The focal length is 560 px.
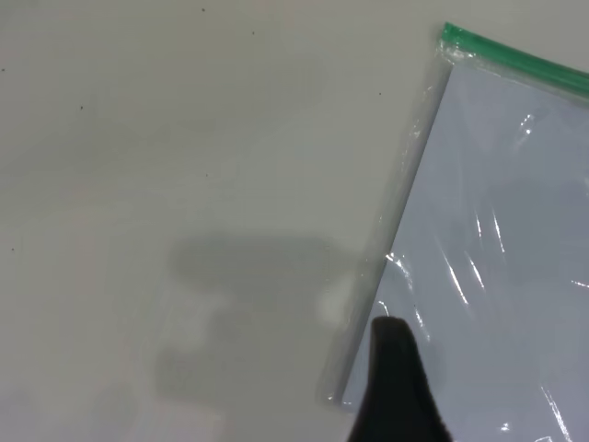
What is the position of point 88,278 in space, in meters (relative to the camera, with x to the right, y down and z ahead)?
(-0.120, 0.029, 0.321)

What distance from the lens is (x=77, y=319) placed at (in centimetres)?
32.0

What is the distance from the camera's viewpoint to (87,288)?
321mm

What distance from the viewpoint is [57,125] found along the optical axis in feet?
1.069

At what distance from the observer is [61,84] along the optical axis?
12.91 inches

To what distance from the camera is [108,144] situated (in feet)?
1.070

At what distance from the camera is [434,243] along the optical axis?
331mm

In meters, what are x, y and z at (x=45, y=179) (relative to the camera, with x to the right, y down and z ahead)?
(-0.145, -0.028, 0.323)

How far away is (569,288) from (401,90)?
152 mm

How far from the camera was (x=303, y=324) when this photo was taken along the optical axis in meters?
0.326

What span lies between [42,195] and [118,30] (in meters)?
0.105

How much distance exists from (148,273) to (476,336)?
7.57 inches

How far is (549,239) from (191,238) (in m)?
0.210

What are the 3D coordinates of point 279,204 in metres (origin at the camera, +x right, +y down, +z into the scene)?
(-0.013, -0.013, 0.328)

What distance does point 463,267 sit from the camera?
0.331 metres

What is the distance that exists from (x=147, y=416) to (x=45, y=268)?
101mm

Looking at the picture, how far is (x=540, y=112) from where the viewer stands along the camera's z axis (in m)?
0.337

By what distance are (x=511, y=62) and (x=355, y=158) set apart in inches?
4.29
